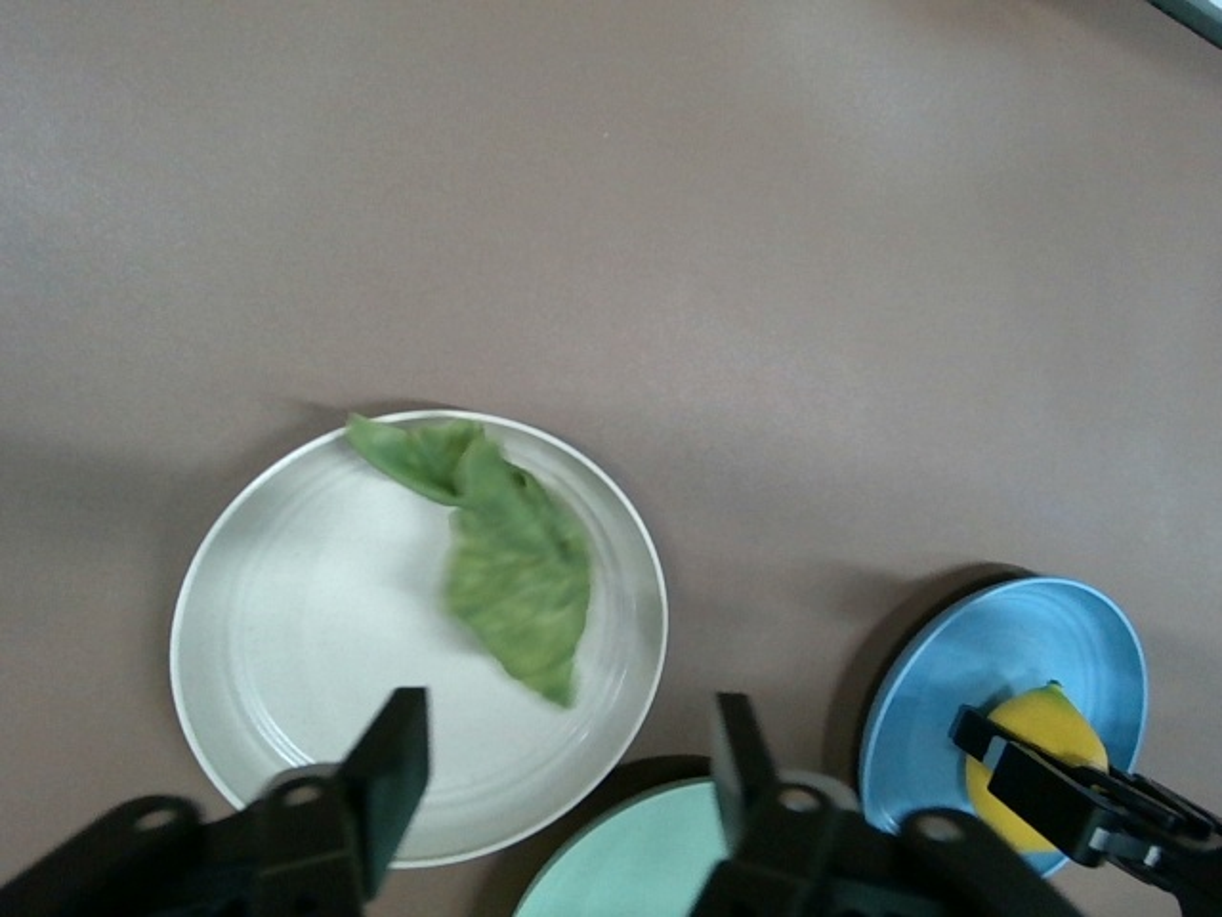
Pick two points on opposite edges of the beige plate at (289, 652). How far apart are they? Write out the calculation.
Actual size: about 19.7 cm
Edge pixels: (200, 546), (646, 716)
Size in the image = sqrt((646 - 200)^2 + (716 - 546)^2) = 477 px
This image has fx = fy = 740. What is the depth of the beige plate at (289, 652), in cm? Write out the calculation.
Depth = focal length * actual size / size in the image = 740 * 19.7 / 477 = 30.6 cm
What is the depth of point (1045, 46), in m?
0.371
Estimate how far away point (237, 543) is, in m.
0.279
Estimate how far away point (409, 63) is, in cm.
28.6
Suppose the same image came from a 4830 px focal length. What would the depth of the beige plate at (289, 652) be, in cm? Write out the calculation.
Depth = focal length * actual size / size in the image = 4830 * 19.7 / 477 = 199.5 cm
